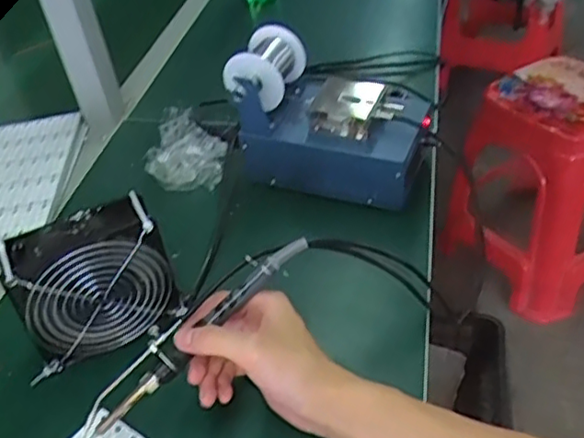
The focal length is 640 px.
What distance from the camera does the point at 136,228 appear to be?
19.56 inches

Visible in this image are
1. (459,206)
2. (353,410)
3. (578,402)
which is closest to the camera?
(353,410)

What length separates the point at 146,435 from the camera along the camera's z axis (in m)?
0.483

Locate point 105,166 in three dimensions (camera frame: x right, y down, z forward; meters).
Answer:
(-0.221, -0.063, 0.761)

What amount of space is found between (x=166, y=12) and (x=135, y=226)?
2.429 feet

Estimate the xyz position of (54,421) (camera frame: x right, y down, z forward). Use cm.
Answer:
(-18.5, 15.9, 50.3)

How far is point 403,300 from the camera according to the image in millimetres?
536

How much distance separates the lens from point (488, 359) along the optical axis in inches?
52.79

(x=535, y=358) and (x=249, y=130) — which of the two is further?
(x=535, y=358)

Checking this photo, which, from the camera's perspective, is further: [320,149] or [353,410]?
[320,149]

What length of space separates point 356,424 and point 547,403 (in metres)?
1.088

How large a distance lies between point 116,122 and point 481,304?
34.96 inches

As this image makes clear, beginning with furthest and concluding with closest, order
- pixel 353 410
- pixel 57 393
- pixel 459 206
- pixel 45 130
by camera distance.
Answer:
pixel 459 206, pixel 45 130, pixel 57 393, pixel 353 410

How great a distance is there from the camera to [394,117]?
24.95 inches

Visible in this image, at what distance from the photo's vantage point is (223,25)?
1064 millimetres

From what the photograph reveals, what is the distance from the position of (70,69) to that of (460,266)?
33.34 inches

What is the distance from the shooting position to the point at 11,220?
0.680 m

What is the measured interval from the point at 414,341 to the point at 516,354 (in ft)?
2.938

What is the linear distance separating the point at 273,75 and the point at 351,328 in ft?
0.874

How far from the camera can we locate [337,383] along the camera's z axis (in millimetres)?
447

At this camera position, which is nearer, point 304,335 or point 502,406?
point 304,335

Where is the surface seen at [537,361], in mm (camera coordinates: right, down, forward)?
(528, 305, 1364)

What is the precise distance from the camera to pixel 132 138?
802 millimetres
